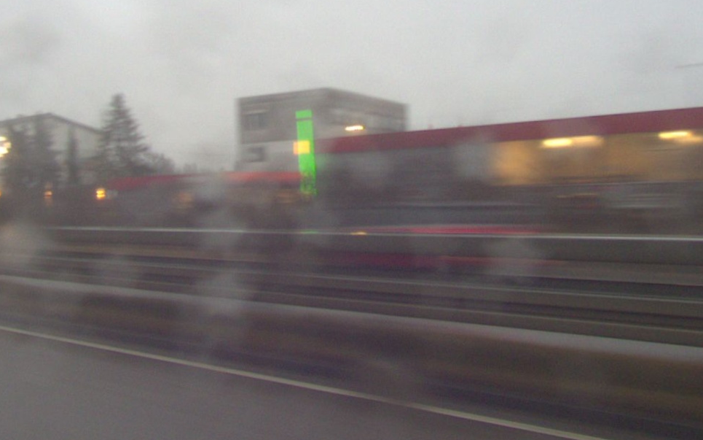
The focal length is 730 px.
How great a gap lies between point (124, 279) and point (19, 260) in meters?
2.55

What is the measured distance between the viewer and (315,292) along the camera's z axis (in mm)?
7276

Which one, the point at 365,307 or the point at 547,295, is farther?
the point at 365,307

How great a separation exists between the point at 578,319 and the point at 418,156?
18.5 m

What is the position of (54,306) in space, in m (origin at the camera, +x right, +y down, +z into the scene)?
(-4.35, 1.24, 10.24)

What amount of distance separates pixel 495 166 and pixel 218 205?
1151cm

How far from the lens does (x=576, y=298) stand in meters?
5.85

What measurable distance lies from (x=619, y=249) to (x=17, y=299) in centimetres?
912

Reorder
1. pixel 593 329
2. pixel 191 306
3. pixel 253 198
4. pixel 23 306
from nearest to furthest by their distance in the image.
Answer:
pixel 593 329 < pixel 191 306 < pixel 23 306 < pixel 253 198

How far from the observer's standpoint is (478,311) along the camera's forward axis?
6396 millimetres

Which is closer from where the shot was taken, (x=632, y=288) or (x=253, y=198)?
(x=632, y=288)

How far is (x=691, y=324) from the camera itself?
17.7 feet

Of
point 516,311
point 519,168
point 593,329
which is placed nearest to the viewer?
point 593,329

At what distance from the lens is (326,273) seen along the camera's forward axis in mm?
8007

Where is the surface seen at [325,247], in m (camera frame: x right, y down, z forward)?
(-0.28, 0.27, 7.40)

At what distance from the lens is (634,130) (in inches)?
1503

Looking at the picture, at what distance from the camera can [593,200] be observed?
2138cm

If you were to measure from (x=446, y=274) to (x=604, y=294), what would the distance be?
163 centimetres

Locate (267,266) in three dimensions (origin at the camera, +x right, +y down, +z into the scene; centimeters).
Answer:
(-93, 50, 799)

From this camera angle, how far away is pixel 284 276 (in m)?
7.78

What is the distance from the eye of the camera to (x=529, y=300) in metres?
6.05

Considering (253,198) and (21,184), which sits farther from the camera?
(21,184)

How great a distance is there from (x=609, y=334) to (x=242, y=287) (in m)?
3.78
